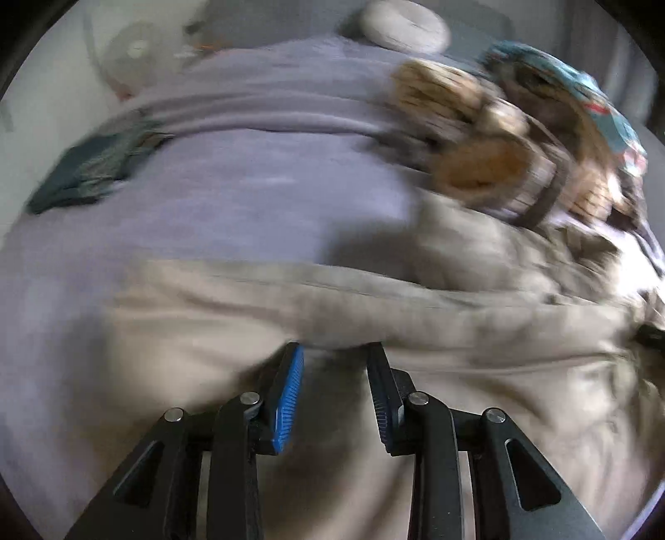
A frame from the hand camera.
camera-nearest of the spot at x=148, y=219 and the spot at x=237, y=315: spot at x=237, y=315
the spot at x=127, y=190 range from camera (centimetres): 27.2
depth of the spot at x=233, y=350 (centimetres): 11.1
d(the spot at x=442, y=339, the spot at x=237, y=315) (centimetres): 10.1
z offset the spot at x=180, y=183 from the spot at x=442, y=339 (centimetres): 15.6
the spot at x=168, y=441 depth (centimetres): 5.1
